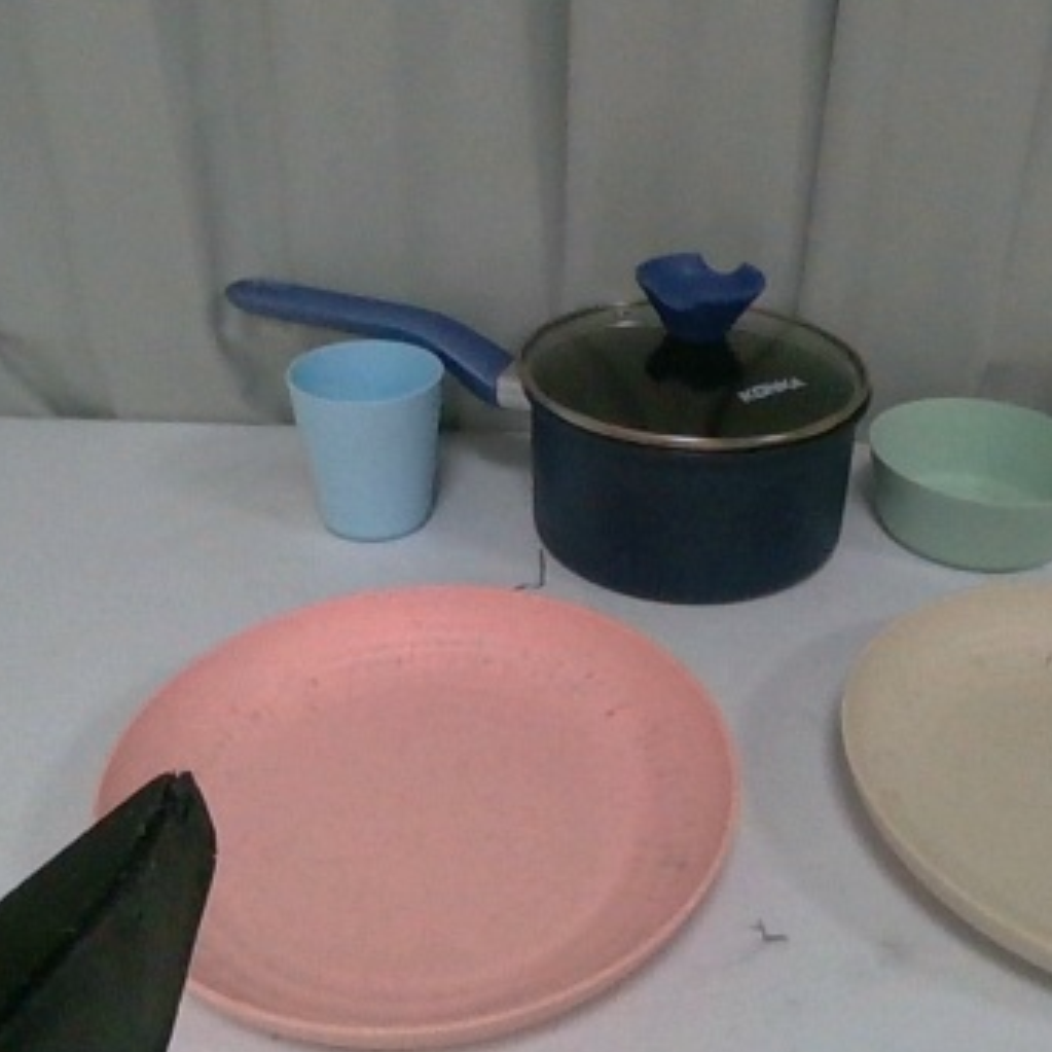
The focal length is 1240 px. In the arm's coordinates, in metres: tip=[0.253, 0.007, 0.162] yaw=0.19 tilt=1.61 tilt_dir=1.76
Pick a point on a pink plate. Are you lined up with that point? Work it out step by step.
Pink plate: at (418, 803)
Spot straight below the gripper: below the picture
Offset right in the picture ≈ -0.057 m
Offset up in the picture ≈ 0.280 m
Picture right, in the arm's axes = (cos(yaw), sin(yaw)) = (cos(0.19), sin(0.19)) = (0.982, 0.189)
Picture up, in the arm's axes = (-sin(yaw), cos(yaw)) = (-0.189, 0.982)
Move = offset right * picture right + offset up * picture up = -0.057 * (0.982, 0.189) + 0.280 * (-0.189, 0.982) = (-0.109, 0.264) m
New position = tip + move = (0.253, 0.007) + (-0.109, 0.264) = (0.144, 0.271) m
Distance to move = sqrt((-0.109)^2 + 0.264^2) = 0.286 m
Lined up (within 0.02 m)? 0.286 >= 0.02, so no
